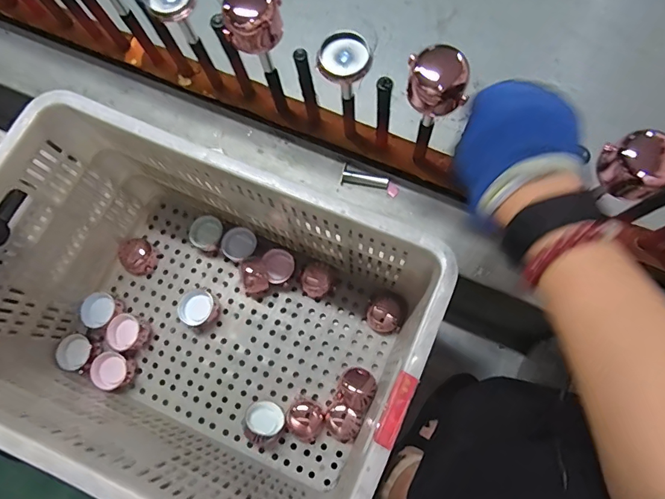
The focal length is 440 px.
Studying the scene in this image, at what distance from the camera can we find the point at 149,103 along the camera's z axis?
657 mm

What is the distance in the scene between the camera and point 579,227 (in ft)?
0.829

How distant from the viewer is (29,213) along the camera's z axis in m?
0.575

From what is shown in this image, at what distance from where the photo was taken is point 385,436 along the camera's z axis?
1.349ft

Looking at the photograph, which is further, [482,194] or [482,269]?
[482,269]

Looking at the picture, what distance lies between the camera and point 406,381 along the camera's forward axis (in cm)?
42.5

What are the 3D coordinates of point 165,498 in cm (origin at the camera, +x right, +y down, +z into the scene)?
(-15.7, 23.7, 42.5)

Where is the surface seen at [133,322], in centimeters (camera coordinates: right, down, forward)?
(-31.7, 11.7, 71.8)

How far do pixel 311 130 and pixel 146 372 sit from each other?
18.30 inches

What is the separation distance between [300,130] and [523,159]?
1.298ft

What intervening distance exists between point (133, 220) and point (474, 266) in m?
0.565

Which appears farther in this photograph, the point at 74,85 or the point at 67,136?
the point at 74,85

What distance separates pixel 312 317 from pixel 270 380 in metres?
0.120

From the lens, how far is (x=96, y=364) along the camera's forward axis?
699 millimetres

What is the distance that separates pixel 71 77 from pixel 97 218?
0.734ft

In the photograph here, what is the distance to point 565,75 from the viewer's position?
0.653m

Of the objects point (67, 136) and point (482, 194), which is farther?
point (67, 136)

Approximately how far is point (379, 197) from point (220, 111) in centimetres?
26.2

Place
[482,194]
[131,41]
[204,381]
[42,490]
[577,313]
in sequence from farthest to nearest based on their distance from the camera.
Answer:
[42,490], [204,381], [131,41], [482,194], [577,313]

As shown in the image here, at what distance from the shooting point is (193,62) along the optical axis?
64.8 centimetres

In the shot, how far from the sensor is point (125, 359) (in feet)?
2.334

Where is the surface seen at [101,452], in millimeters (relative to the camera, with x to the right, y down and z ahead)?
(-234, 207, 458)

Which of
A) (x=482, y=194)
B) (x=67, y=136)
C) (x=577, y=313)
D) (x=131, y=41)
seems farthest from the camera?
(x=131, y=41)
